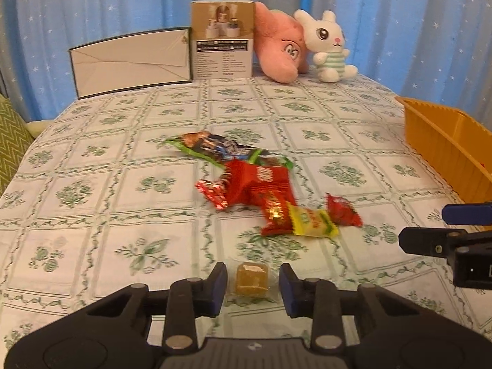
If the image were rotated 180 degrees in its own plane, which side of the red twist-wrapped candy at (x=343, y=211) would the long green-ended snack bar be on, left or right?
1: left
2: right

2

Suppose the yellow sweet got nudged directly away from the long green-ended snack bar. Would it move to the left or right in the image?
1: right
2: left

1

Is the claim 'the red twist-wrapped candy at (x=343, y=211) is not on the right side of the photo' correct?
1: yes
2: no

2

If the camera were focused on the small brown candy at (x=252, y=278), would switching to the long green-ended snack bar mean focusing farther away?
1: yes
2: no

1

